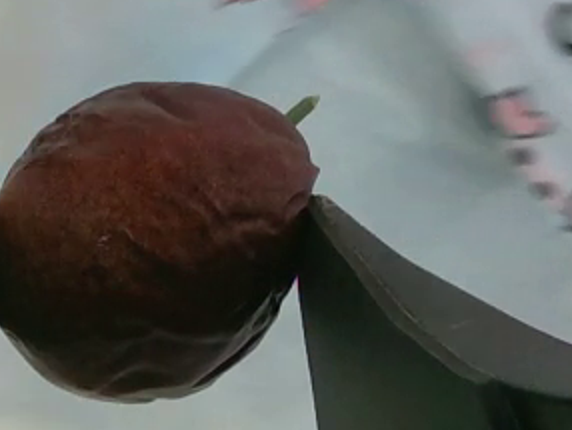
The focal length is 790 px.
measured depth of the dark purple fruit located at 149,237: 12.3 cm
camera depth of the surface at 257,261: 13.2 cm
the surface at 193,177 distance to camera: 12.7 cm
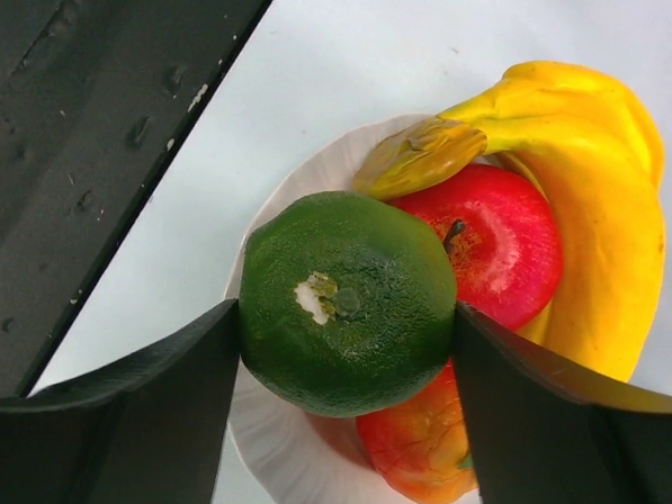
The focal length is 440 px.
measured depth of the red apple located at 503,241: 16.7 cm
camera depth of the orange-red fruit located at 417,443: 17.2 cm
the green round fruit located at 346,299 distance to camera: 11.9 cm
